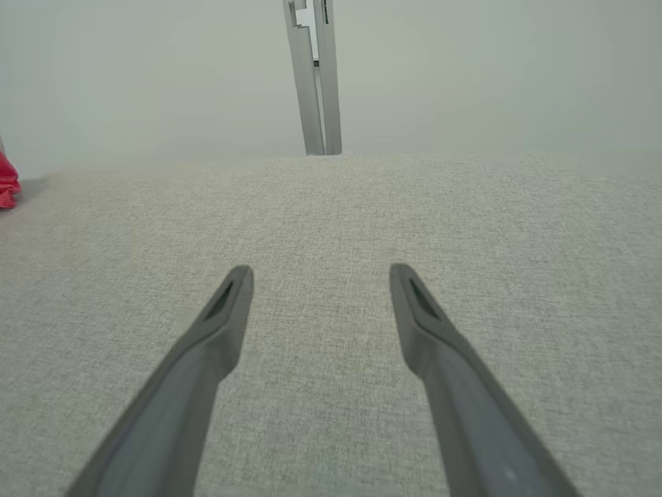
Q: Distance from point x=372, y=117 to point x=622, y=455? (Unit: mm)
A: 610 millimetres
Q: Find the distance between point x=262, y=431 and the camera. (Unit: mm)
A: 148 millimetres
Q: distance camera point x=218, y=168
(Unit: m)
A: 0.384 metres
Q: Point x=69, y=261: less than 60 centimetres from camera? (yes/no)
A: yes
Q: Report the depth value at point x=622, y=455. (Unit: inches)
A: 5.2 inches
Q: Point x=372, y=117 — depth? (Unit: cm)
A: 64.7 centimetres
